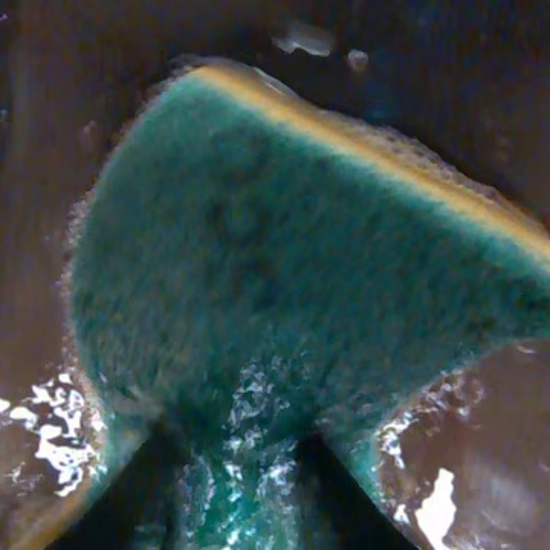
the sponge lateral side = right
